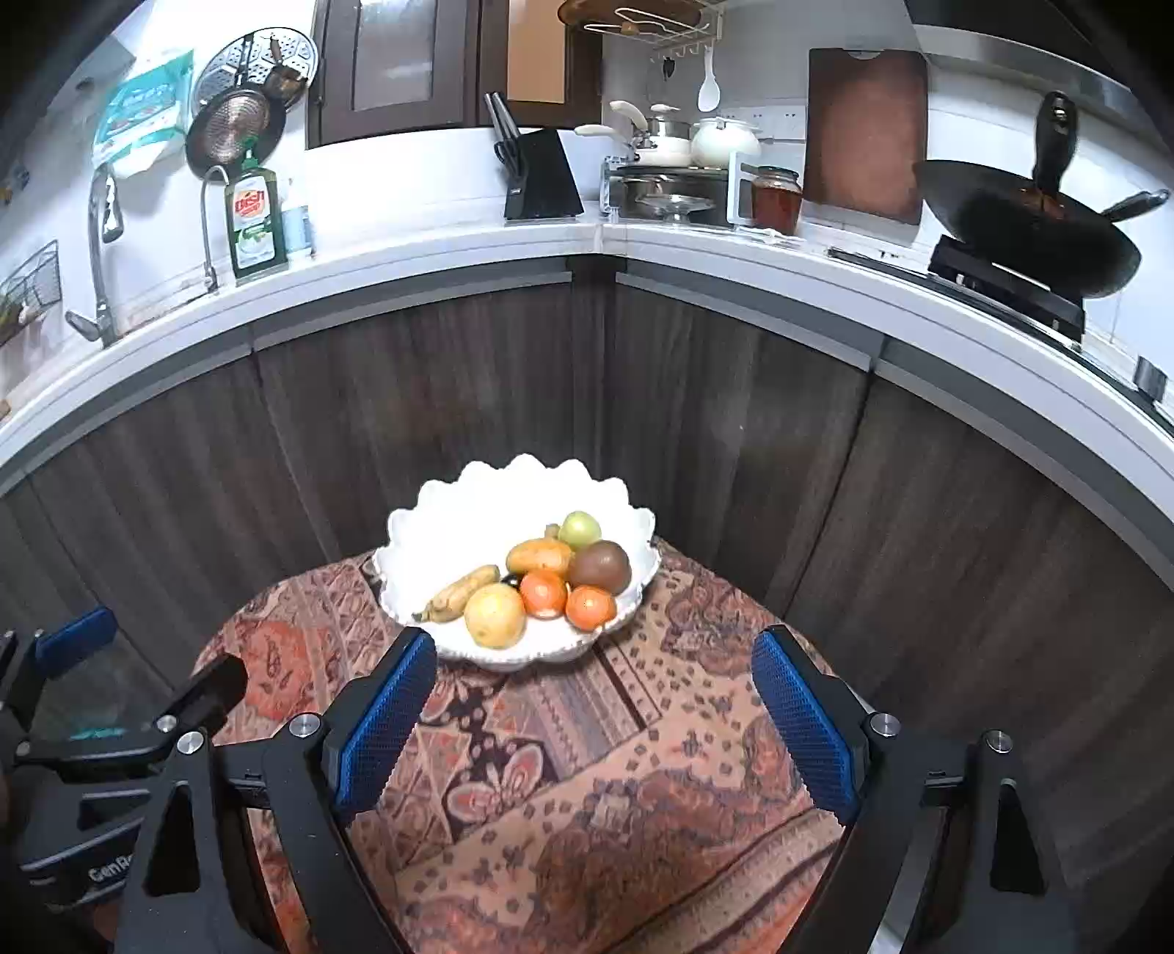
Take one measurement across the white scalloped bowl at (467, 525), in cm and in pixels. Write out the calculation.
Real size ≈ 27.1 cm
Edge pixels: (382, 584), (651, 542)
Size in the image = √((651 - 382)² + (584 - 542)²) = 272 px
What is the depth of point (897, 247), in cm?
61.0
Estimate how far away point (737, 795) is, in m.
0.292
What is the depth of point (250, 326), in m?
0.349
